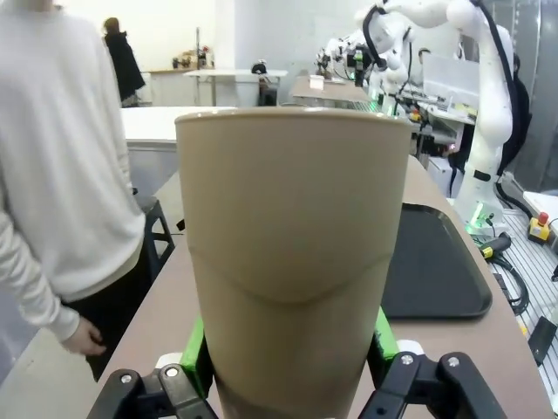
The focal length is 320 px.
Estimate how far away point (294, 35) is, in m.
4.816
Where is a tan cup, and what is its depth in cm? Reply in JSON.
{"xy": [293, 191], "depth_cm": 6.5}
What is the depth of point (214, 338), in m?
0.092
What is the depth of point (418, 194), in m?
0.765
